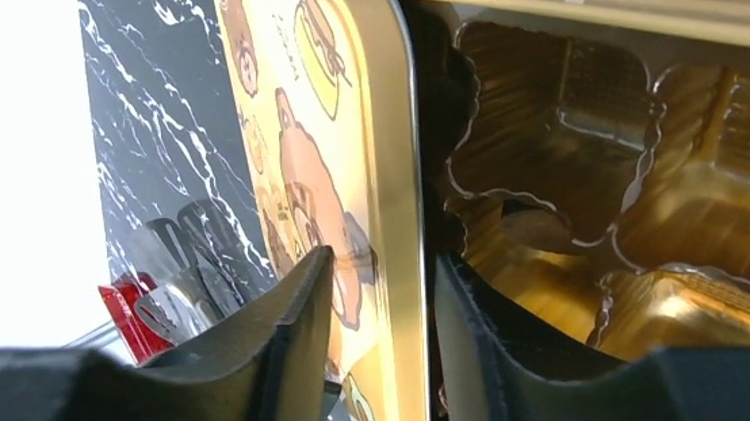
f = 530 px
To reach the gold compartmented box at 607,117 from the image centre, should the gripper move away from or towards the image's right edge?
Towards
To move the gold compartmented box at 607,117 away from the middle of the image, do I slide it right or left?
Right
